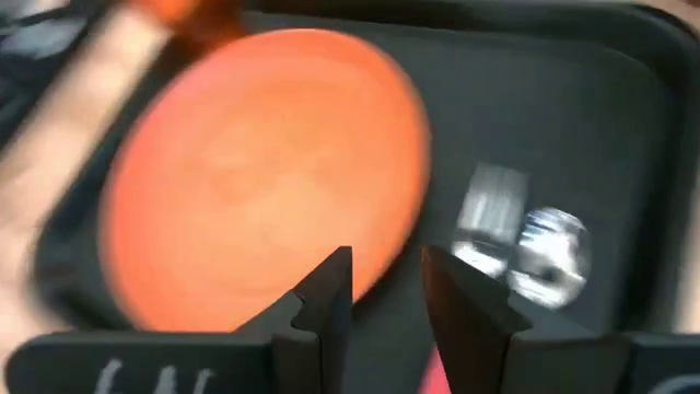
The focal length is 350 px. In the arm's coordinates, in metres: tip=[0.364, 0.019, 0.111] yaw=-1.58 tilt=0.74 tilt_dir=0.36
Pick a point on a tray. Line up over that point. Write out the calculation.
Tray: at (558, 82)
Going straight down, the gripper lands at: (429, 287)
Offset right in the picture ≈ 0.093 m
Offset up in the picture ≈ 0.131 m
Picture right, in the arm's axes = (cos(yaw), sin(yaw)) = (cos(-1.58), sin(-1.58)) = (-0.009, -1.000)
Picture up, in the arm's axes = (-sin(yaw), cos(yaw)) = (1.000, -0.009)
Move = offset right × picture right + offset up × picture up = 0.093 × (-0.009, -1.000) + 0.131 × (1.000, -0.009) = (0.130, -0.094) m
Target = tip + move = (0.364, 0.019) + (0.130, -0.094) = (0.494, -0.075) m
Distance to move = √(0.130² + (-0.094)²) = 0.160 m
Lined up to begin with (within 0.02 m)? 0.160 ≥ 0.02, so no
